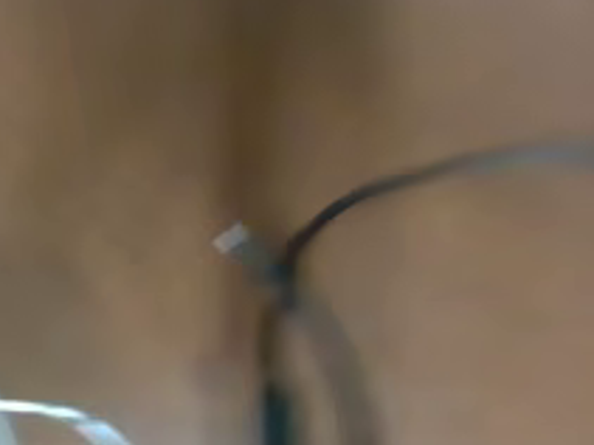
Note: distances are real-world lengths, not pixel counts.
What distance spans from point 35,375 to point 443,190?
0.20 m

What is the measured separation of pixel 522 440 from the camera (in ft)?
1.13

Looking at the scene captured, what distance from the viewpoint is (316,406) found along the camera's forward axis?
370mm

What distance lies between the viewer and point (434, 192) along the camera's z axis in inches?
15.23

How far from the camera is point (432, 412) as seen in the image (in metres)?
0.36

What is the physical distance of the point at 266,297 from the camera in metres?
0.39

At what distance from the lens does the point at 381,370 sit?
1.207ft

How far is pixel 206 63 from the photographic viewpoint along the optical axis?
0.44 m

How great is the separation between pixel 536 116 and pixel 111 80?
200mm

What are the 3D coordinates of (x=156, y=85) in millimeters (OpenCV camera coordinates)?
(-68, -64, 441)

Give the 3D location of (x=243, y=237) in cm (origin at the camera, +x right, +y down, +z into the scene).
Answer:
(-2.4, 0.7, 40.3)

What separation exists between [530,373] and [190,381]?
0.14 meters

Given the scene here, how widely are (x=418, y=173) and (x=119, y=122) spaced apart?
0.15 meters

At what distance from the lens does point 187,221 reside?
41.4cm

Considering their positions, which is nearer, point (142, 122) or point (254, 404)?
point (254, 404)

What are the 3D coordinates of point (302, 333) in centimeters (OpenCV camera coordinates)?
(0.2, 4.7, 38.1)

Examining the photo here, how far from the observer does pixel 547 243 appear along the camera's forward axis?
0.37 metres

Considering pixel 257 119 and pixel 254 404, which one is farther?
pixel 257 119

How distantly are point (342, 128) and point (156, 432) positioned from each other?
0.508 feet

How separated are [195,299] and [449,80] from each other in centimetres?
14.4
